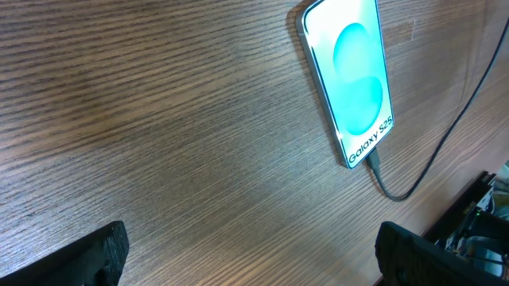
Please report the left/right offset of the phone from the gripper. Give it in centimeters.

right by 5.6 centimetres

Along the gripper's axis, how far is the phone ahead of the jaws in centimeters?

about 11.6 centimetres

